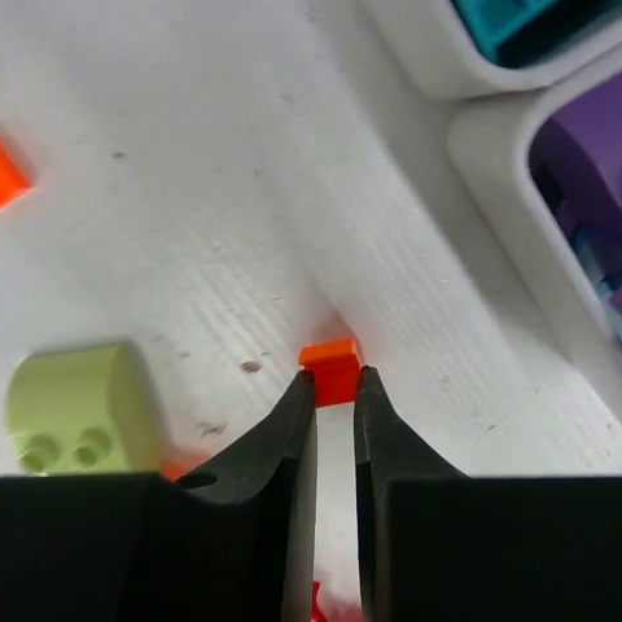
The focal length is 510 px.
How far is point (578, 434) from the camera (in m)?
0.168
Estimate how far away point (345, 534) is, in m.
0.183
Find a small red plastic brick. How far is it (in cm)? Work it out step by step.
Location: (334, 363)
Edge pixels: (326, 344), (338, 404)
Size in the image = sqrt((338 - 326)^2 + (404 - 344)^2) = 61 px
Physical size ≈ 1.8 cm
Distance = focal length * physical size / size in the image = 510 * 1.8 / 61 = 15.0 cm
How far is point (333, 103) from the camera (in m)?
0.132
